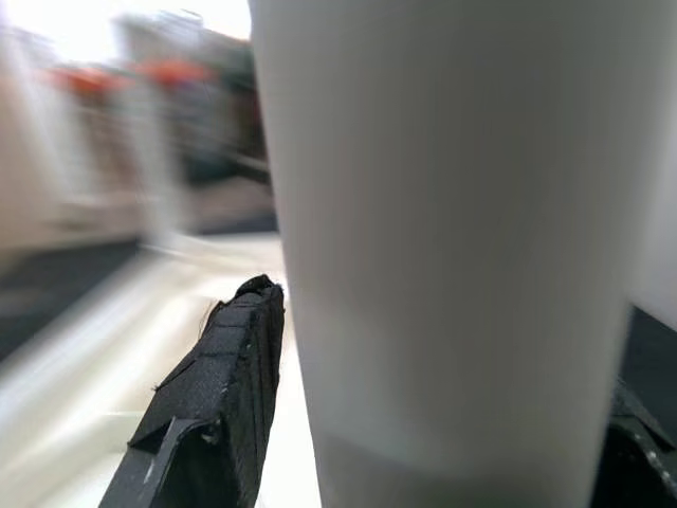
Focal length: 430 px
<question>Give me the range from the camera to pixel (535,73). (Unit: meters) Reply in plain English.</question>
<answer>Pixel (535,73) appears at a camera distance of 0.045 meters.</answer>
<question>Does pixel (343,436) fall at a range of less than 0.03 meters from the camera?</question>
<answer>Nope</answer>
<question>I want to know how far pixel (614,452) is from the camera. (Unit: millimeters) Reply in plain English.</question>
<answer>The range from the camera to pixel (614,452) is 61 millimeters.</answer>
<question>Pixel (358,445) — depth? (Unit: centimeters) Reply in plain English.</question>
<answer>From the viewpoint of this photo, pixel (358,445) is 6.4 centimeters away.</answer>
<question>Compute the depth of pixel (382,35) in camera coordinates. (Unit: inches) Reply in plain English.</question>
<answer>From the lens, pixel (382,35) is about 1.8 inches away.</answer>
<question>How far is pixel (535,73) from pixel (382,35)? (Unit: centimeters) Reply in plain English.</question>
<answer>Taking depth into account, pixel (535,73) and pixel (382,35) are 1.7 centimeters apart.</answer>
